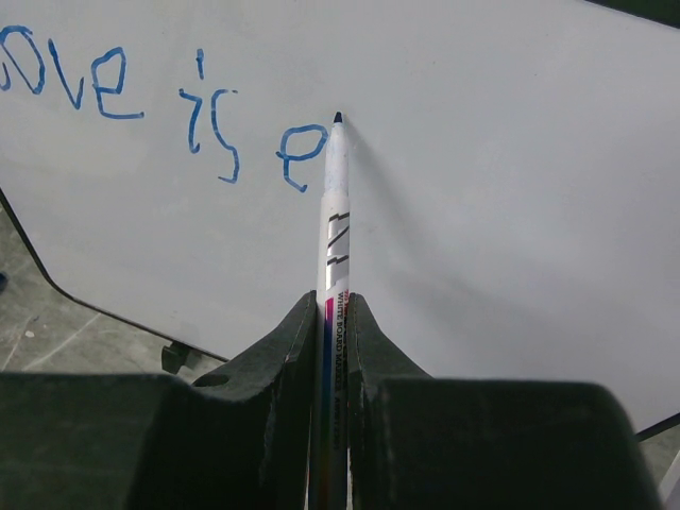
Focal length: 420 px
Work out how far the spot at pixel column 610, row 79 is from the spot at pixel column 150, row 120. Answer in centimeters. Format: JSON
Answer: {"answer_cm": 18.6}
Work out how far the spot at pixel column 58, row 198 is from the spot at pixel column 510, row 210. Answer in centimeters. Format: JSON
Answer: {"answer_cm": 25.9}
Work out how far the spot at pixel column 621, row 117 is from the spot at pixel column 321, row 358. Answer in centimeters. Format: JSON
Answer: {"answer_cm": 12.4}
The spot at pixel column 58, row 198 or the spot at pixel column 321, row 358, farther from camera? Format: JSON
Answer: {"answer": "spot at pixel column 58, row 198"}
